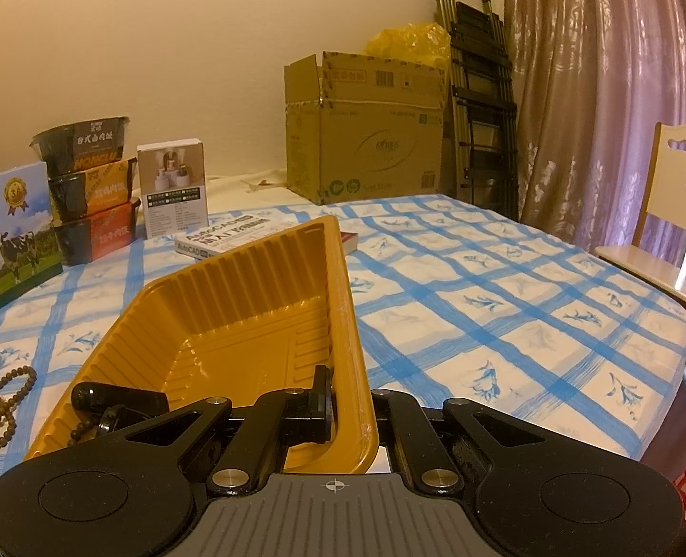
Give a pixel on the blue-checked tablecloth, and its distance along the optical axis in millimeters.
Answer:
[503,304], 432 millimeters

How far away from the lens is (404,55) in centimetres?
110.9

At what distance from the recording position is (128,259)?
532mm

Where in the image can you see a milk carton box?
(2,242)

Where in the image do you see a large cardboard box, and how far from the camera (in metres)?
[364,127], 0.858 metres

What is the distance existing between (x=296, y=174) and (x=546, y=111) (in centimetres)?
126.9

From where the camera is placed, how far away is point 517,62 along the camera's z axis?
1.46 m

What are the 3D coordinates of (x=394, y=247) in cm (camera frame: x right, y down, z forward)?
(8.8, -5.2, 60.1)

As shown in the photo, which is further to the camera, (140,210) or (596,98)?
(596,98)

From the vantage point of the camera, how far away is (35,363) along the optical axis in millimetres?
268

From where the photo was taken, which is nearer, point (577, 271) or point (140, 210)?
point (577, 271)

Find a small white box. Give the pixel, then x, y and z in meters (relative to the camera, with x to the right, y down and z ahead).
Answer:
(174, 189), at (-0.326, -0.175, 0.626)

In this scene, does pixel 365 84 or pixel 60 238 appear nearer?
pixel 60 238

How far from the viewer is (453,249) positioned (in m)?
0.62

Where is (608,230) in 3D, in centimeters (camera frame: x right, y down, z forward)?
(115.1, -21.9, 122.1)

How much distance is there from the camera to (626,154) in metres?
1.06

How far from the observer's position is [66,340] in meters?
0.31

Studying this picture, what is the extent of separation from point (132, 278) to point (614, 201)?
1.66m

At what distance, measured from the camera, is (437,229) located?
0.73 metres

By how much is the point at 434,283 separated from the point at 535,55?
5.371 feet

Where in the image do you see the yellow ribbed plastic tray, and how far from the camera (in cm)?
(250, 323), 30.7 cm

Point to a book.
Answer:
(221, 242)

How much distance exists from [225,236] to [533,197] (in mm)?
1587
